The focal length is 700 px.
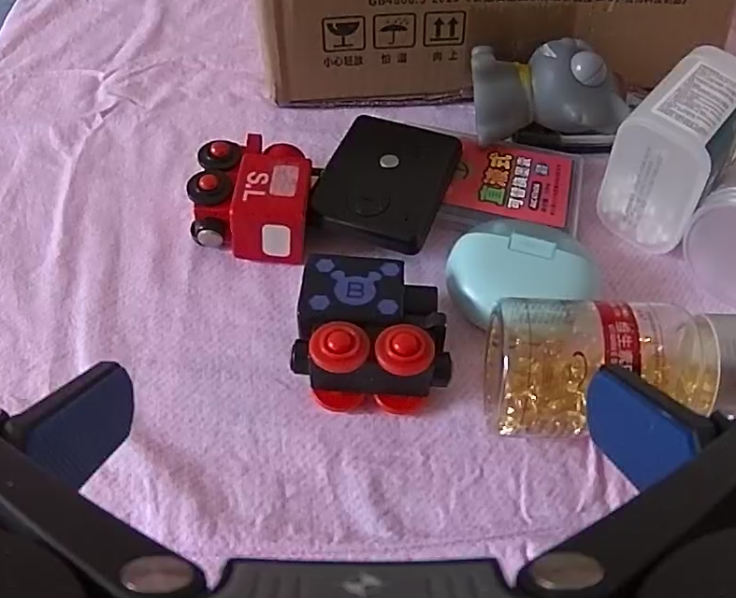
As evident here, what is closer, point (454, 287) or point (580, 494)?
point (580, 494)

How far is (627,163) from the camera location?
0.868 ft

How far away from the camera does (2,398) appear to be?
9.36 inches

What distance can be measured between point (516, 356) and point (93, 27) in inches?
13.73

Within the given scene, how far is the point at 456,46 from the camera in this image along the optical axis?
31.8 cm

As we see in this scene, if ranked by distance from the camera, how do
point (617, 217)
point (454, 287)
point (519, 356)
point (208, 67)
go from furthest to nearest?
point (208, 67)
point (617, 217)
point (454, 287)
point (519, 356)

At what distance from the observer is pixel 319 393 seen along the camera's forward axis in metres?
0.239

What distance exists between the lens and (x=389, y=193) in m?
0.279

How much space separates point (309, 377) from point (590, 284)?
109 mm

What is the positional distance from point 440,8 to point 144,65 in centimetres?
17.2

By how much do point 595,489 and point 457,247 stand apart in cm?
10.5

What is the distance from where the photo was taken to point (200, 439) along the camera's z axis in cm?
23.3

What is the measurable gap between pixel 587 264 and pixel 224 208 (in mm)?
141

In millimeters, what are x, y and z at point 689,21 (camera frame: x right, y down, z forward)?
(168, -138, 312)

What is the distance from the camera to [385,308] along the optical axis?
0.234 metres

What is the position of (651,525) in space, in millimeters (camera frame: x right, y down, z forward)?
(31, 26, 70)

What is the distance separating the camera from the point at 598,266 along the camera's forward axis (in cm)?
28.0

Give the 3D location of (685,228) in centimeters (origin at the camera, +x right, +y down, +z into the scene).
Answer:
(13.0, -2.6, 26.3)

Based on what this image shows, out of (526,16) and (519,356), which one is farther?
(526,16)

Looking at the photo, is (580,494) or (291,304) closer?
(580,494)

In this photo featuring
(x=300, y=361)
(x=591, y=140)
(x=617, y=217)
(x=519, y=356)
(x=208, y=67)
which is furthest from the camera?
(x=208, y=67)

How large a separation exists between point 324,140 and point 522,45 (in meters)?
0.108

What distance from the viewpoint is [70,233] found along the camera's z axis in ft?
0.951
